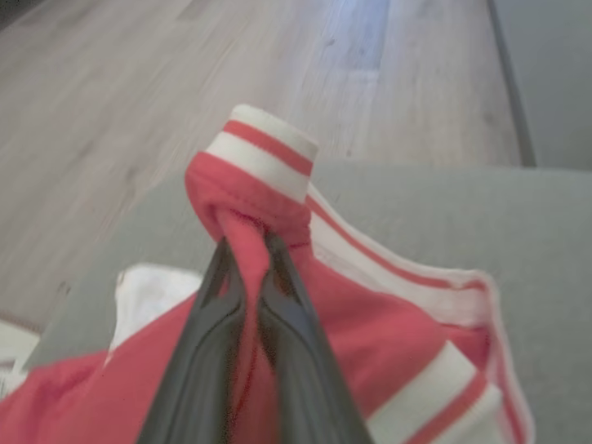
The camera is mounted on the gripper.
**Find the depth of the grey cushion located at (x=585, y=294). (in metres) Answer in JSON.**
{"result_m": 0.207}

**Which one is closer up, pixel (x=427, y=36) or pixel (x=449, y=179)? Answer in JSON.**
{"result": "pixel (x=449, y=179)"}

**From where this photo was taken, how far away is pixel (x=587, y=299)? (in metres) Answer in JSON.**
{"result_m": 0.205}

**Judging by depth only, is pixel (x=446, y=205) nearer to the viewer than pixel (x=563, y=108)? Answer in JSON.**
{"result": true}

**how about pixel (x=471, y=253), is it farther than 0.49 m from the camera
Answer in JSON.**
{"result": false}

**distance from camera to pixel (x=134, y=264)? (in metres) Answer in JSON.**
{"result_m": 0.241}

